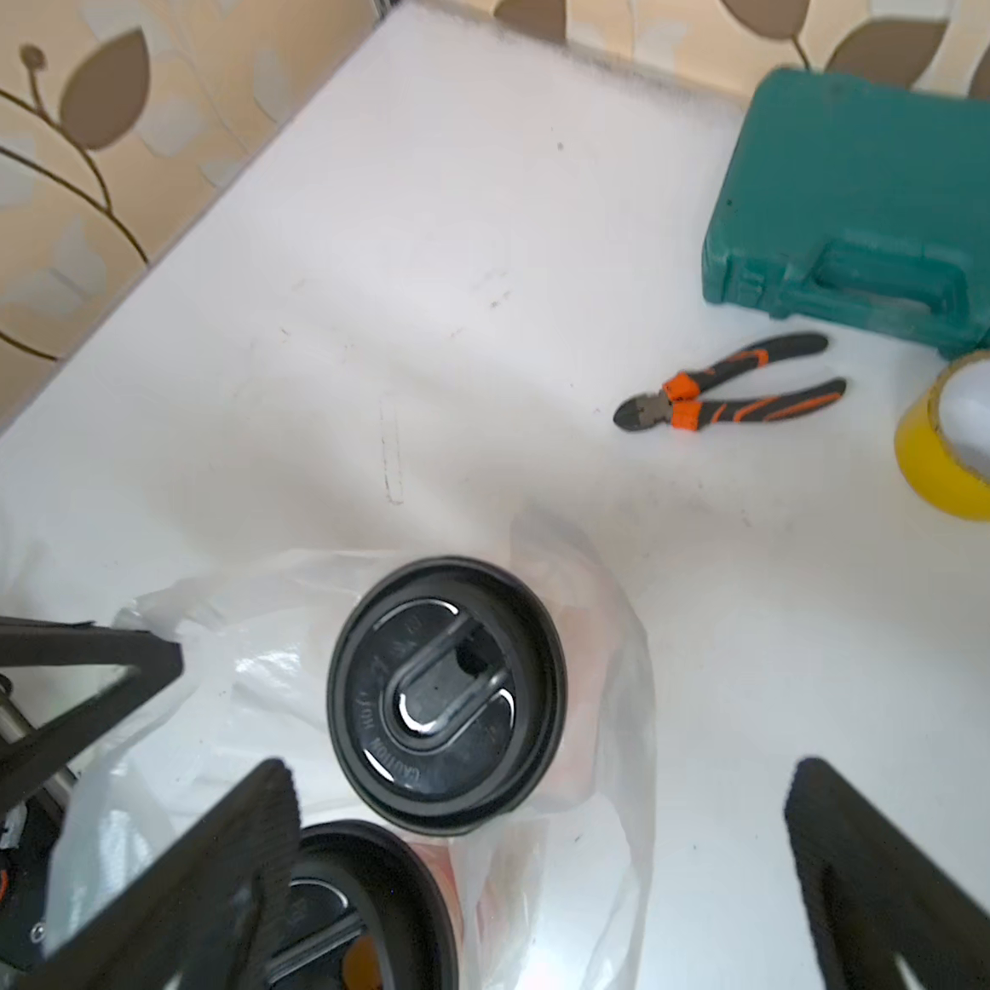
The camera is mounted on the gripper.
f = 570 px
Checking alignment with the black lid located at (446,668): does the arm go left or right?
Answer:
left
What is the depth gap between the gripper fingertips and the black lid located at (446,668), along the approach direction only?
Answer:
around 9.1 centimeters
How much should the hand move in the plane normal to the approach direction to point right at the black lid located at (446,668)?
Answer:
left 3.4 centimeters; down 6.4 centimeters
